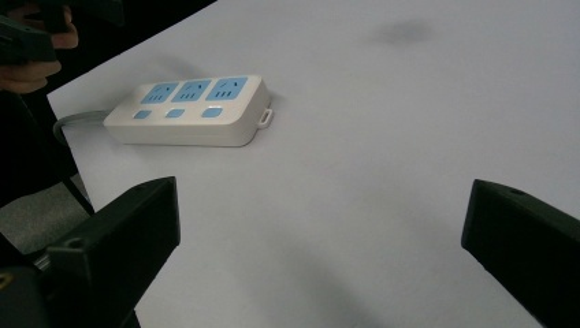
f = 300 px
[request] Can you tell how far the strip @ (188, 108) is from the camera, in cm?
[reply] around 27.4 cm
[request] Find the depth of the spot at pixel (576, 163). (in cm)
[reply] around 16.9 cm
[request] Going by depth from the camera, is the spot at pixel (359, 248) the nearer one relative to the spot at pixel (322, 201)?
[reply] yes
[request] If you measured from the camera, would the spot at pixel (561, 205) or the spot at pixel (479, 142) be closer?
[reply] the spot at pixel (561, 205)
[request] Compute the norm of the vector from the spot at pixel (359, 248) to the strip @ (188, 108). (in cm)
[reply] around 19.5 cm
[request] Depth to the spot at pixel (428, 174), please. (in cm)
[reply] around 19.2 cm
